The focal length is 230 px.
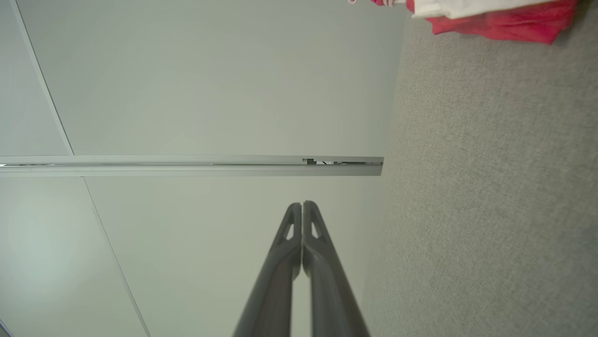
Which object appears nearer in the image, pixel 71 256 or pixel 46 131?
pixel 46 131

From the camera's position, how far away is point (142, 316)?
105.6cm

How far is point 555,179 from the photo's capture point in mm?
117

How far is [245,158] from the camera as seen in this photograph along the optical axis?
0.738m

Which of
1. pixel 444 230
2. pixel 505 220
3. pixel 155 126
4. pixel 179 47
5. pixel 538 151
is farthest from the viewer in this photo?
pixel 155 126

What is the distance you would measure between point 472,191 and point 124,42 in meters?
0.842

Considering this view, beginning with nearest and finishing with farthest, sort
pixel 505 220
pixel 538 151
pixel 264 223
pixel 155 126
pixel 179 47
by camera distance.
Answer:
pixel 538 151 < pixel 505 220 < pixel 179 47 < pixel 155 126 < pixel 264 223

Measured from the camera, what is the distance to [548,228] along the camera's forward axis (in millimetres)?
120

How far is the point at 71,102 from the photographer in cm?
67.1

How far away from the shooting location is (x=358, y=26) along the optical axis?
1.927ft

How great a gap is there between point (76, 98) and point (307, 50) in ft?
2.287

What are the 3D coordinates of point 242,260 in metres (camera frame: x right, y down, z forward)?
(-0.218, 0.286, 0.906)

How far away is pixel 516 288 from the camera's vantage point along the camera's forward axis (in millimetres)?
137

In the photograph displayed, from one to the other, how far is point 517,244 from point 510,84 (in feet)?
0.337

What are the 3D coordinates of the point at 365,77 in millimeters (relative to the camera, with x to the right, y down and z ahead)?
(186, -303, 636)

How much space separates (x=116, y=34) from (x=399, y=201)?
0.812 m

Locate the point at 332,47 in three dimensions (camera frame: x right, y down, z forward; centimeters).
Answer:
(9.3, -37.0, 60.8)

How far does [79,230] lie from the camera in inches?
34.12

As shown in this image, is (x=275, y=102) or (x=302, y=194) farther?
(x=302, y=194)

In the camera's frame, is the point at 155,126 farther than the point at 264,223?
No

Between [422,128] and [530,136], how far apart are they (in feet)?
0.442

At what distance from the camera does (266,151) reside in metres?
0.728

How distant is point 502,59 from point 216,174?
0.743 m
